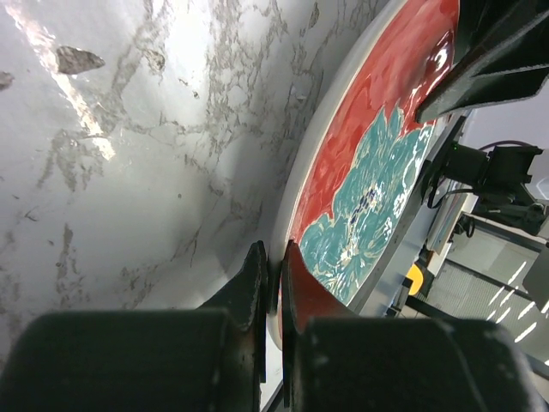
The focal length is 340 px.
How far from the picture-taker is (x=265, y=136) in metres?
0.133

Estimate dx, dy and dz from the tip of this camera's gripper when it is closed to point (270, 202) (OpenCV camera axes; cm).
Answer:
(-0.2, -2.1, 0.8)

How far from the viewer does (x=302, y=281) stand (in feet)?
0.317

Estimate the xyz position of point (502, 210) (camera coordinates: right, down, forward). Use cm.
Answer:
(36.8, 0.6, 54.9)

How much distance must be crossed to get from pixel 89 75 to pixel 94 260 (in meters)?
0.047

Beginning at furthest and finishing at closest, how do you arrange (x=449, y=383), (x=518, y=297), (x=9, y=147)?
1. (x=518, y=297)
2. (x=9, y=147)
3. (x=449, y=383)

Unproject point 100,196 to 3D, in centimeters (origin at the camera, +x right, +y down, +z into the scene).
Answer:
(-4.5, -0.3, 8.4)

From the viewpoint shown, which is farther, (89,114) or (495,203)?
(495,203)

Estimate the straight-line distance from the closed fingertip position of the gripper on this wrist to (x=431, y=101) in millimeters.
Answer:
138

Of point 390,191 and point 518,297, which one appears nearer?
point 390,191

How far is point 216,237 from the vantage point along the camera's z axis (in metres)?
0.133

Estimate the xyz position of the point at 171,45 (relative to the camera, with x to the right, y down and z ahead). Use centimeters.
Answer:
(-2.7, -4.1, 8.4)

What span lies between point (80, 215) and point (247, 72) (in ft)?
0.219

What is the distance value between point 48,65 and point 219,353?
64 mm

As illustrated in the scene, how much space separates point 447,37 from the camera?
20.9cm

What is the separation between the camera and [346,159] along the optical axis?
0.600 feet

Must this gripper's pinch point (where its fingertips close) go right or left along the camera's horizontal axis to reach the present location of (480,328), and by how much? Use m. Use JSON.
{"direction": "right", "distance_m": 0.022}

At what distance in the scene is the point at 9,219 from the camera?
6.9 centimetres

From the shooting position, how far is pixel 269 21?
0.109m

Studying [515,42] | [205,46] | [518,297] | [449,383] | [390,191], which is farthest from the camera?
[518,297]

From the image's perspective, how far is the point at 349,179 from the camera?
0.658 feet

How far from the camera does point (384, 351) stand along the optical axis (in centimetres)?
3.1

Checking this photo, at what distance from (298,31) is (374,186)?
0.474 ft

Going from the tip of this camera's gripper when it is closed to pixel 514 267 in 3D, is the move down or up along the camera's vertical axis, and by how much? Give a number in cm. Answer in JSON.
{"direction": "down", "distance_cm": 73.4}

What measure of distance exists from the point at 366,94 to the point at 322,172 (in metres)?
0.046

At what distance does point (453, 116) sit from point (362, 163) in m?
0.449

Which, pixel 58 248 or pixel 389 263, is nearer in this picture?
pixel 58 248
